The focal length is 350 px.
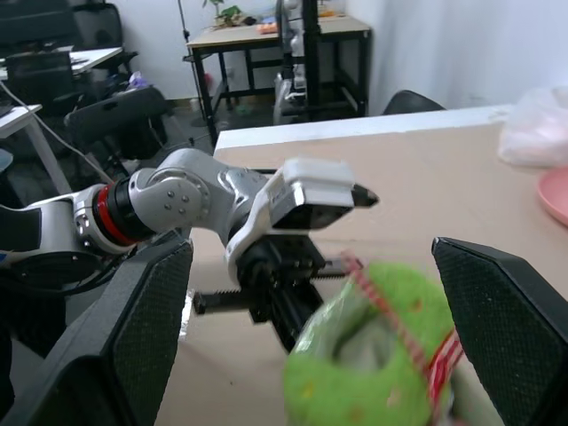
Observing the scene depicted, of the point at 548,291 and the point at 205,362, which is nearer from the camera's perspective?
the point at 548,291

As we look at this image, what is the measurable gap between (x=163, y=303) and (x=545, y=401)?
0.254 feet

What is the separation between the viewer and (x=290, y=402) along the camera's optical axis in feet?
0.502

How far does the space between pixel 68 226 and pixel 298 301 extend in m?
0.216

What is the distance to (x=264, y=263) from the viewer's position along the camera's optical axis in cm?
22.1

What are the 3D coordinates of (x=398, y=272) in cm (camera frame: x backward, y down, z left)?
(-18.6, 3.2, -6.3)

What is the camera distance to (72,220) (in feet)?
0.993

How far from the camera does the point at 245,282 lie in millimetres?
232

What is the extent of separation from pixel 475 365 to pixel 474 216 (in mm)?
447

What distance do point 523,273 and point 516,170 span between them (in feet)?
1.982

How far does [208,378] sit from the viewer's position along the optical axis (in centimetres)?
30.9

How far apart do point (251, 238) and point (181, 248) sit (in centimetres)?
13.5

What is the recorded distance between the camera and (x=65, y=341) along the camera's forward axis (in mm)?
60

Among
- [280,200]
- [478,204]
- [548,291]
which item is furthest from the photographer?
[478,204]

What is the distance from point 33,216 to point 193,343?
0.598 ft

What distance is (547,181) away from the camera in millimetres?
502

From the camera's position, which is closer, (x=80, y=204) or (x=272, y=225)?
(x=272, y=225)

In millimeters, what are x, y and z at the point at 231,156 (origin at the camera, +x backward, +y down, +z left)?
(-701, -110, 96)

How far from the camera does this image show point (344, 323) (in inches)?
6.79

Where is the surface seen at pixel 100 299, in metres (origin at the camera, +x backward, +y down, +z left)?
(-0.068, 0.017, 0.035)

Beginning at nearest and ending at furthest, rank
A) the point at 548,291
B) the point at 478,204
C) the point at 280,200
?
the point at 548,291 < the point at 280,200 < the point at 478,204

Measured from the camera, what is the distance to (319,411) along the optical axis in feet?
0.487

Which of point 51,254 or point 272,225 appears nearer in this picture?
point 272,225
